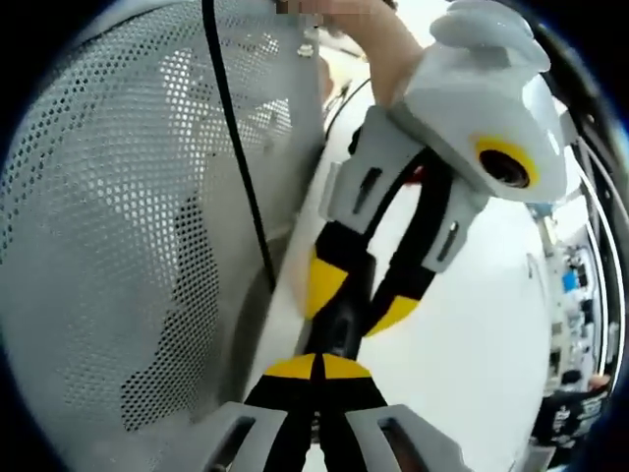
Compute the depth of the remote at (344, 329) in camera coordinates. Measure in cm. 12.9 cm
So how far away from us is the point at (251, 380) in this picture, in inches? 4.5 in
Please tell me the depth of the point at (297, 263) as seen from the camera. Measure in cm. 15.0 cm
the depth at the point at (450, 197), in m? 0.094 m
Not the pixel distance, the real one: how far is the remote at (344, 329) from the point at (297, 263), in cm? 5.7 cm
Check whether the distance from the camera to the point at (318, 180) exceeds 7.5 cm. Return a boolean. true
